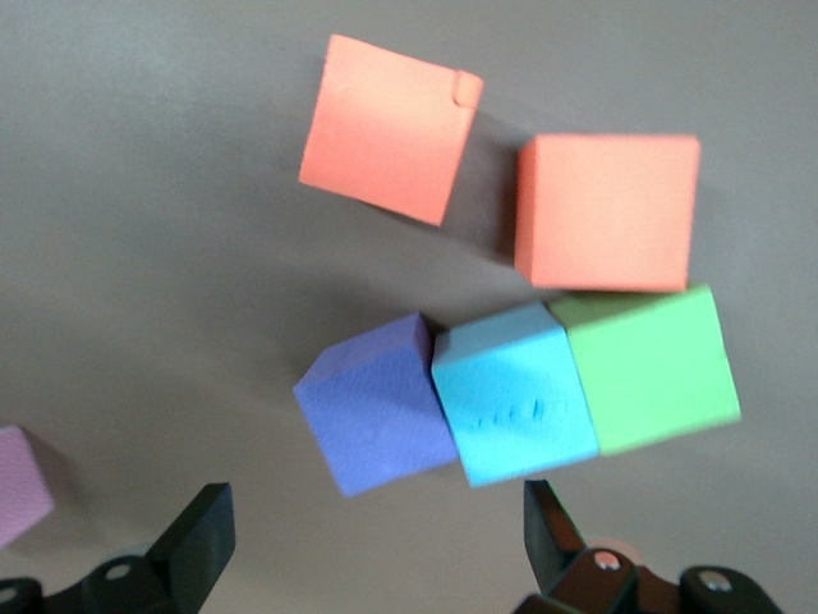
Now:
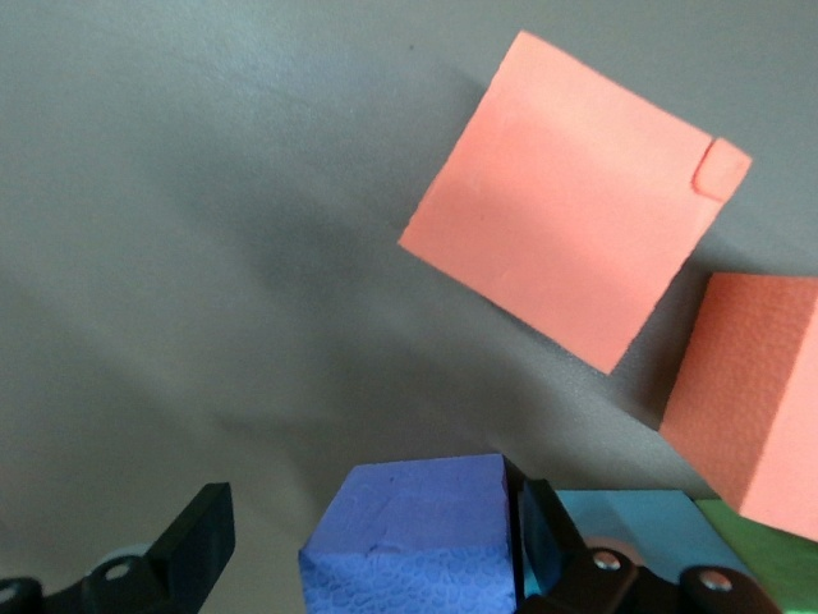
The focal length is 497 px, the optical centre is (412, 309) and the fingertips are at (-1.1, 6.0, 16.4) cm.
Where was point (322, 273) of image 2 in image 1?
[264, 223]
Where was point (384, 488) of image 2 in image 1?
[343, 350]
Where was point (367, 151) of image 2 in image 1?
[272, 130]
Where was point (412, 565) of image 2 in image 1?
[361, 372]
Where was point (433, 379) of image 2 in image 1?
[359, 275]
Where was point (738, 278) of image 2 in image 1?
[523, 149]
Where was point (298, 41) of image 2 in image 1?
[201, 63]
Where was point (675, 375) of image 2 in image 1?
[514, 225]
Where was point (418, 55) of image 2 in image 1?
[288, 54]
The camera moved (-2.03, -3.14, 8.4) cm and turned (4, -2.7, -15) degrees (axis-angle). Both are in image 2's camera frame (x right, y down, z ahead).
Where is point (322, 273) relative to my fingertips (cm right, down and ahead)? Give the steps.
Match in image 1: (264, 223)
Lens distortion: small
With the camera's turn undone = (264, 223) rotated by (-4, 2.7, 15) degrees = (313, 227)
Shift in y = 227 − 273 = -46 px
Pixels from centre = 227 − 309 = -82 px
Depth = (focal length × move down − pixels from centre × move ahead) / shift = (497 × (-3.14) − (-82) × 8.4) / (-46) = (-1560.58 − (-688.8)) / (-46) = -871.78 / (-46) = 19.0 cm
Right of the camera = (x − centre x) × depth / focal length = (322 − 412) × 19.0 / 497 = -3.4 cm
Down from the camera = (y − centre y) × depth / focal length = (273 − 309) × 19.0 / 497 = -1.4 cm
Offset = (right, down, depth) − fingertips = (-3.4, -1.4, 19.0) − (-1.1, 6.0, 16.4) = (-2.3, -7.4, 2.6) cm
Between the fingers? no
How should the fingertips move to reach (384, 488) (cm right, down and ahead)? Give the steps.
Match in image 1: (343, 350)
Lens distortion: small
With the camera's turn undone = (343, 350) rotated by (-4, 2.7, 15) degrees = (353, 368)
Shift in y = 368 − 488 = -120 px
Pixels from centre = 368 − 309 = 59 px
Depth = (focal length × move down − pixels from centre × move ahead) / shift = (497 × (-3.14) − 59 × 8.4) / (-120) = (-1560.58 − 495.6) / (-120) = -2056.18 / (-120) = 17.1 cm
Right of the camera = (x − centre x) × depth / focal length = (384 − 412) × 17.1 / 497 = -1.0 cm
Down from the camera = (y − centre y) × depth / focal length = (488 − 309) × 17.1 / 497 = 6.2 cm
Offset = (right, down, depth) − fingertips = (-1.0, 6.2, 17.1) − (-1.1, 6.0, 16.4) = (0.1, 0.2, 0.7) cm
Between the fingers? maybe
